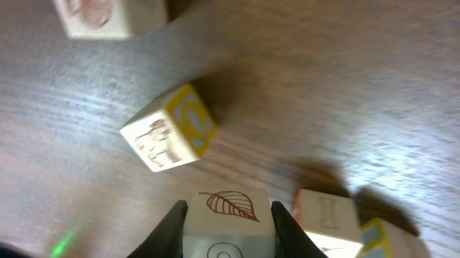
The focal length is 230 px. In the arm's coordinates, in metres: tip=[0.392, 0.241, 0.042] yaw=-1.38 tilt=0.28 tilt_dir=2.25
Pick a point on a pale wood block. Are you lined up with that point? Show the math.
Pale wood block: at (228, 226)
Going straight down, the gripper lands at: (248, 146)
Error right in the image ≈ 0.005 m, after correcting for the viewing angle (in raw pixels, the point is left of the landing spot)
Error up in the image ≈ 0.013 m, after correcting for the viewing angle (in raw pixels, the point is below the landing spot)
Image right, in the arm's axes = (cos(yaw), sin(yaw)) = (cos(-1.38), sin(-1.38)) = (0.190, -0.982)
Image up, in the arm's axes = (-sin(yaw), cos(yaw)) = (0.982, 0.190)
Move = error right * image right + error up * image up = 0.005 * (0.190, -0.982) + 0.013 * (0.982, 0.190) = (0.014, -0.002) m
New position = tip + move = (0.392, 0.241) + (0.014, -0.002) = (0.406, 0.239) m
Length of the move = sqrt(0.014^2 + (-0.002)^2) = 0.014 m
Lined up (within 0.02 m)? 0.014 < 0.02, so yes
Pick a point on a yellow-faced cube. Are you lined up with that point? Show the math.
Yellow-faced cube: at (390, 243)
Going straight down, the gripper lands at: (248, 146)
Error right in the image ≈ 0.081 m
Error up in the image ≈ -0.037 m
Image right, in the arm's axes = (cos(yaw), sin(yaw)) = (cos(-1.38), sin(-1.38)) = (0.190, -0.982)
Image up, in the arm's axes = (-sin(yaw), cos(yaw)) = (0.982, 0.190)
Move = error right * image right + error up * image up = 0.081 * (0.190, -0.982) + (-0.037) * (0.982, 0.190) = (-0.021, -0.087) m
New position = tip + move = (0.392, 0.241) + (-0.021, -0.087) = (0.371, 0.154) m
Length of the move = sqrt((-0.021)^2 + (-0.087)^2) = 0.089 m
Lined up (within 0.02 m)? 0.089 >= 0.02, so no
